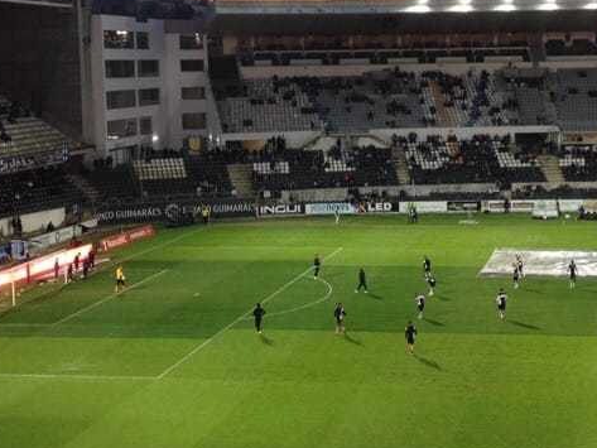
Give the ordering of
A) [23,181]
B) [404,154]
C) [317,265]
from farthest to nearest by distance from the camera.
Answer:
[404,154], [23,181], [317,265]

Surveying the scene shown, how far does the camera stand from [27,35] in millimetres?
62539

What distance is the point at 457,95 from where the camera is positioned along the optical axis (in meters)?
73.9

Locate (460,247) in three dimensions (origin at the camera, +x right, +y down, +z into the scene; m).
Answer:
(8.05, 1.21, 49.65)

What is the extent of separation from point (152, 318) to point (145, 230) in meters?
20.0

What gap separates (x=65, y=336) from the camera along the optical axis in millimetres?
36089

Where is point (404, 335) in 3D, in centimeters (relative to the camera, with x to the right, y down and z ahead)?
(355, 368, 3362)

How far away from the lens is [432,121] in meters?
71.6

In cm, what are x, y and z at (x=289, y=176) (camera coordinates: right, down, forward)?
(-56, -323, 6729)

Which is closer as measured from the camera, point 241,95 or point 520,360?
point 520,360

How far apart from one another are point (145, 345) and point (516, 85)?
4746 cm

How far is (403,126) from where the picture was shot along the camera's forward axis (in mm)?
71395

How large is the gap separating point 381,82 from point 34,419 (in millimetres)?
52377

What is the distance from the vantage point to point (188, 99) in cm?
7286

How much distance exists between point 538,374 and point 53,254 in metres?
26.6

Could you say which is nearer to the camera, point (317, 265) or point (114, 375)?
point (114, 375)

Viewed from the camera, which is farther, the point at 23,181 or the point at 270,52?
the point at 270,52

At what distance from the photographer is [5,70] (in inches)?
2472

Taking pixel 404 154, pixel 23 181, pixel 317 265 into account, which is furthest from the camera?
pixel 404 154

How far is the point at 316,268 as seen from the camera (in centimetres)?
4450

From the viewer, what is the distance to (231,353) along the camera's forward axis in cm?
3255

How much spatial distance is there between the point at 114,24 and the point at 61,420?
138 ft

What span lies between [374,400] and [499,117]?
156 feet
